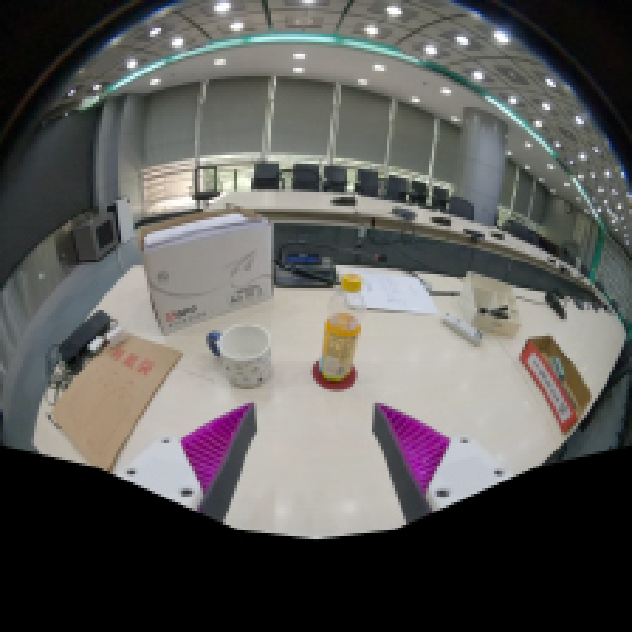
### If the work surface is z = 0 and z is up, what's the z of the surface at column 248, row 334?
Its height is 2.5 inches.

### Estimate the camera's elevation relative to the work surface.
It's 15.0 inches up.

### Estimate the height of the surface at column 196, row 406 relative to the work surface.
It's 0.0 inches up.

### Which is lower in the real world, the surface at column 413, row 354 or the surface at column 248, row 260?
It's the surface at column 413, row 354.

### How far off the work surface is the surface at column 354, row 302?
It's 7.3 inches up.

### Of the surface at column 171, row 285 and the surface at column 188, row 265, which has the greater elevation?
It's the surface at column 188, row 265.

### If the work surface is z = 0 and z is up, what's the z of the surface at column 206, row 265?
It's 5.9 inches up.

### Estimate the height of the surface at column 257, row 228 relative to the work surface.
Its height is 8.4 inches.

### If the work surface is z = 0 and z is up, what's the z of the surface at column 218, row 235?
Its height is 8.4 inches.

